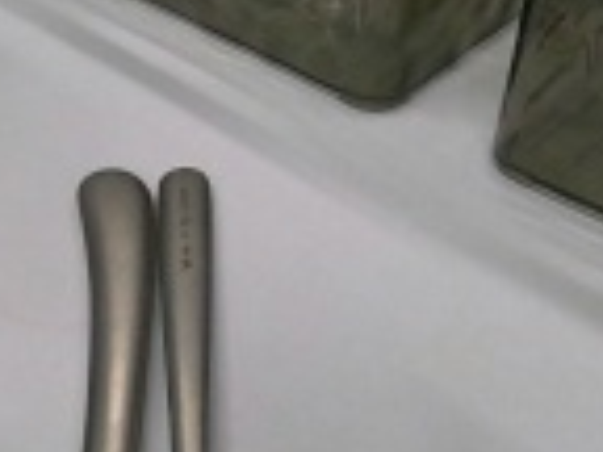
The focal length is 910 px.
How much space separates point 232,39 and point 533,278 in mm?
119

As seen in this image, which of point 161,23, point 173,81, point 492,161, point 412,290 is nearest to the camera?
point 412,290

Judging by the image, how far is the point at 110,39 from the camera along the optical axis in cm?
28.4

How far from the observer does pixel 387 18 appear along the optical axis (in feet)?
0.79

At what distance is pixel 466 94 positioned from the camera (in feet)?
0.86

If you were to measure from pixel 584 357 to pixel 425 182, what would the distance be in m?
0.06

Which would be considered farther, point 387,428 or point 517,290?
point 517,290

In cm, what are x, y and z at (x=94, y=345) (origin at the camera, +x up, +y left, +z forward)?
(-2.6, 4.5, 19.2)

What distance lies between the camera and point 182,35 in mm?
284

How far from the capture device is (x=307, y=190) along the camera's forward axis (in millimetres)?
234

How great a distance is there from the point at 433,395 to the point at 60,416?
7.5cm

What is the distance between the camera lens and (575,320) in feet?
0.67

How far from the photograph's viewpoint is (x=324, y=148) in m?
0.25

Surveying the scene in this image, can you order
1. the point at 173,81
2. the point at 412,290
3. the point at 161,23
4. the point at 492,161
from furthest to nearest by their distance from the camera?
the point at 161,23
the point at 173,81
the point at 492,161
the point at 412,290

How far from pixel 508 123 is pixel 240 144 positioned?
0.07 metres

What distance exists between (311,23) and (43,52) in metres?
0.09

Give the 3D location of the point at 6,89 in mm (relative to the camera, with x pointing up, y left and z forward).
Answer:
(41, 88, 264)

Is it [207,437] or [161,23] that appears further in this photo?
[161,23]

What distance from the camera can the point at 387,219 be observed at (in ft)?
0.74

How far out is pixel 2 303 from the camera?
20.2 cm

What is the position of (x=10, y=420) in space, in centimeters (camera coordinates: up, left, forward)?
(-4.0, 6.0, 17.9)

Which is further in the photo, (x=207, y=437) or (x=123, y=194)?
(x=123, y=194)

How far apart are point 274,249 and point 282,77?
6.9 centimetres
